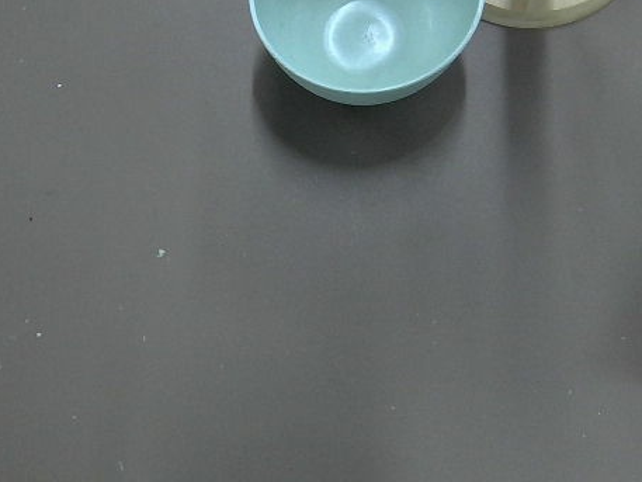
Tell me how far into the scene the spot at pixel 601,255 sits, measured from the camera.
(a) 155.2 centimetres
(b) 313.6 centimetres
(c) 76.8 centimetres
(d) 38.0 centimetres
(d) 38.0 centimetres
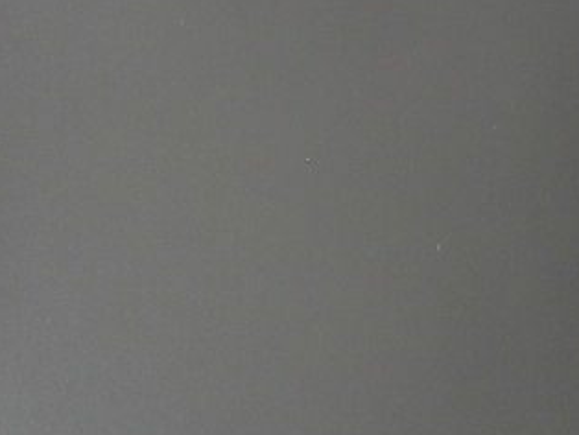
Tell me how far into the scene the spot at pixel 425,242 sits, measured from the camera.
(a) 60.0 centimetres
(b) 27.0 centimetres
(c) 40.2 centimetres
(c) 40.2 centimetres
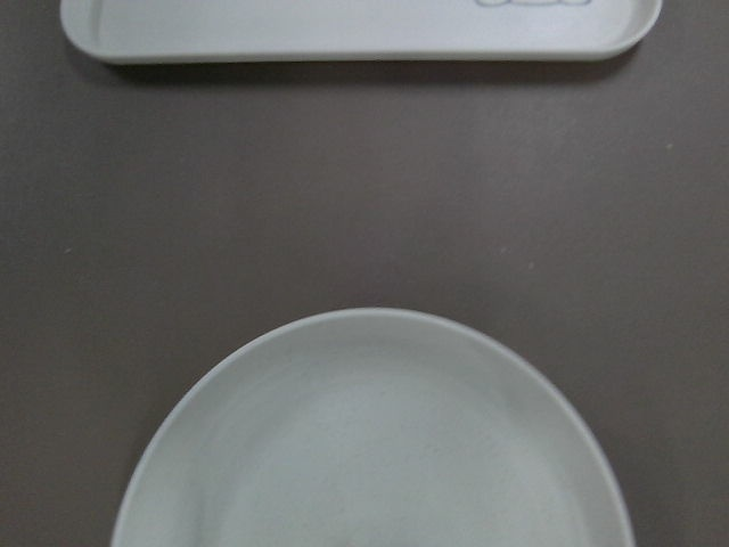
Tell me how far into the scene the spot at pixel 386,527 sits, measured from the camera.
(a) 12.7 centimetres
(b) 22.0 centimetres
(b) 22.0 centimetres
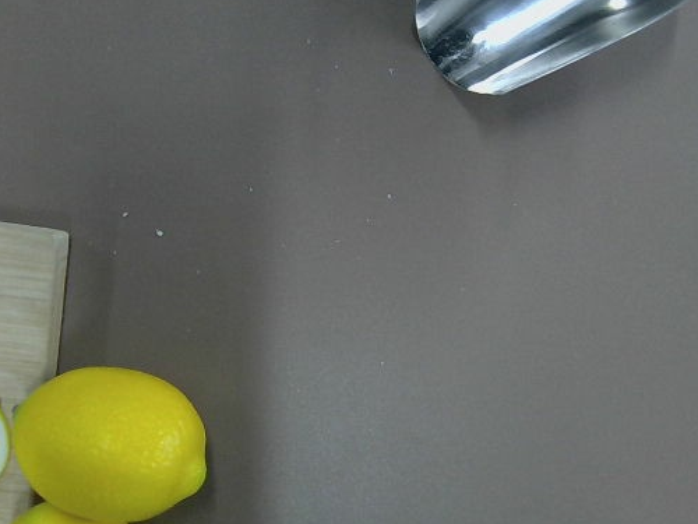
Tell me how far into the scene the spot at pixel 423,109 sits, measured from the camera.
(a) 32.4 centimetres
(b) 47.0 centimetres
(a) 32.4 centimetres
